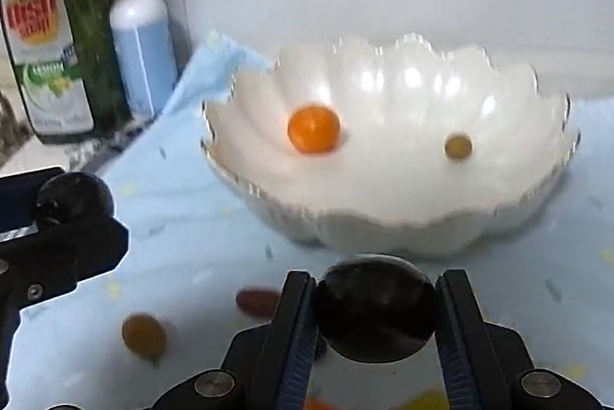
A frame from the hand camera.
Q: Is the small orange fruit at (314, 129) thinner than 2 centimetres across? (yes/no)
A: No.
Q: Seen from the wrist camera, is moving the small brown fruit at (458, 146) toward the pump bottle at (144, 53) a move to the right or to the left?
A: Left.
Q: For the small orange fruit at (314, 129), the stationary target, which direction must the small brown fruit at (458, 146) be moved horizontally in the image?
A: Left.
